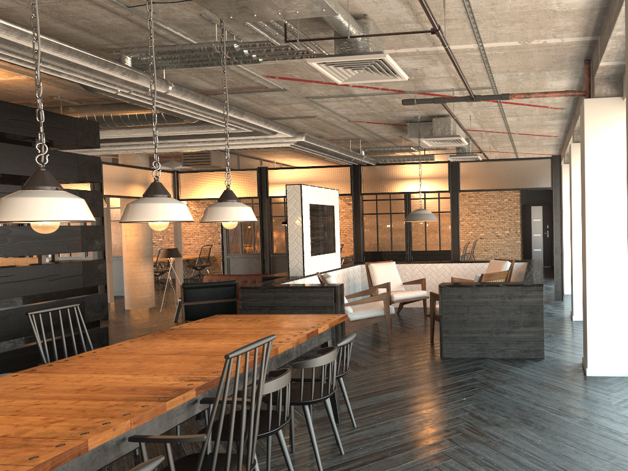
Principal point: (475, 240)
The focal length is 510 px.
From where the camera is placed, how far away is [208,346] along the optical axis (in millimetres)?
3146

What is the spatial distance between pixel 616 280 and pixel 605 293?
0.16 m

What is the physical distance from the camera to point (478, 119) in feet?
25.8

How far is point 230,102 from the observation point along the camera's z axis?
21.0 feet

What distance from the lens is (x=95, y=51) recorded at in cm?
450

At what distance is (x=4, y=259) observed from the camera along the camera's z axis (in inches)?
214

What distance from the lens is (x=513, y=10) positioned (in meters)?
3.84

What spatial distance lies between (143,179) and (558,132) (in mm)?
7897

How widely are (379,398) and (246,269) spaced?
8.43 m

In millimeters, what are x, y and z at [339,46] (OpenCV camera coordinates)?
(-1032, -1459, 3843)

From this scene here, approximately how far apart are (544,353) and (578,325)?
190cm

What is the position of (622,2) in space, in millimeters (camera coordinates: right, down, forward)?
(928, -1517, 3253)

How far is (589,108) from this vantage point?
192 inches

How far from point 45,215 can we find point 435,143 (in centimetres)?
591

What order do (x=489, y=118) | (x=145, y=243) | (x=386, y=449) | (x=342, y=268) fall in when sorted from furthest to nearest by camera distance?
(x=145, y=243), (x=342, y=268), (x=489, y=118), (x=386, y=449)

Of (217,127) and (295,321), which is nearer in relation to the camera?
(295,321)

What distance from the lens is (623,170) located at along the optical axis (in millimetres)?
4848

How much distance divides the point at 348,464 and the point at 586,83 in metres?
3.98

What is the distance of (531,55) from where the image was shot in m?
4.88

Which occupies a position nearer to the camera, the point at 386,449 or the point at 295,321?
the point at 386,449

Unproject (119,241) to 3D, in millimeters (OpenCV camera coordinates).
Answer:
(-8359, 16, 11982)

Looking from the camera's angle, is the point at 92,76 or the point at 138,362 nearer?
the point at 138,362

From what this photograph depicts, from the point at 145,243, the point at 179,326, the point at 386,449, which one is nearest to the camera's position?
the point at 386,449
